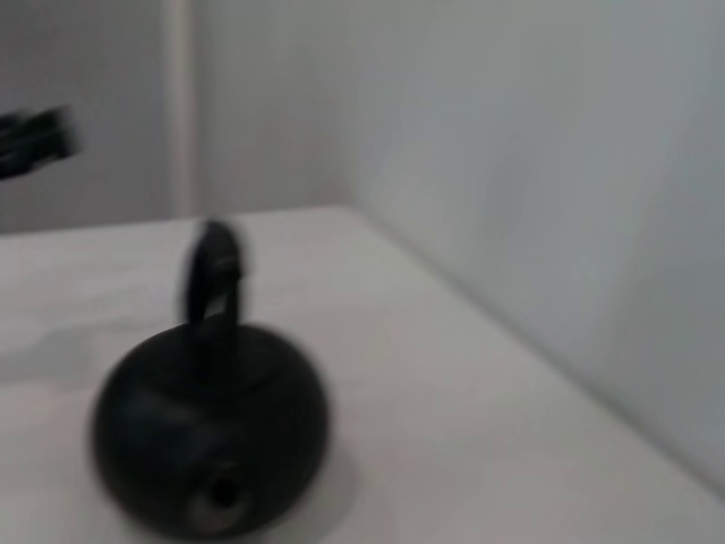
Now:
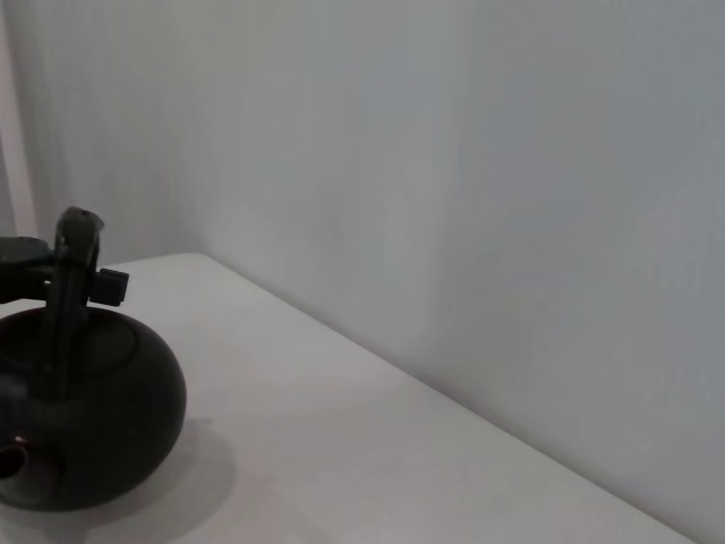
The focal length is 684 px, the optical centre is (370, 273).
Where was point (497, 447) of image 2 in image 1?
[700, 486]
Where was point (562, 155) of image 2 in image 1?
out of view
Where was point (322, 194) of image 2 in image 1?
[517, 160]
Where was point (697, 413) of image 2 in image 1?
out of view
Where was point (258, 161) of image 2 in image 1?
[446, 113]
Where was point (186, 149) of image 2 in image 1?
[366, 89]
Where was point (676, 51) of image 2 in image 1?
out of view
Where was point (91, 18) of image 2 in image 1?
out of view
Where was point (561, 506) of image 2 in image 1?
out of view
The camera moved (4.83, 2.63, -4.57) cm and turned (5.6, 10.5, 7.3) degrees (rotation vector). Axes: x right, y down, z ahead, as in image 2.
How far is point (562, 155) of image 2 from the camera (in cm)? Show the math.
Match in image 1: out of view, so can't triangulate
Estimated depth ~ 40.4 cm
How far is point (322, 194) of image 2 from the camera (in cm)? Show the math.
Match in image 1: (517, 160)
Lens distortion: small
With the camera's turn undone = (517, 160) rotated by (-5.6, -10.5, -7.3) degrees = (378, 220)
Disparity in x = 378 - 322 = 56 px
Pixels from centre = 378 - 370 = 8 px
Depth = (focal length * move right - pixels from centre * move ahead) / disparity = (684 * 4.83 - 8 * (-4.57)) / 56 = (3303.72 - (-36.56)) / 56 = 3340.28 / 56 = 59.6 cm
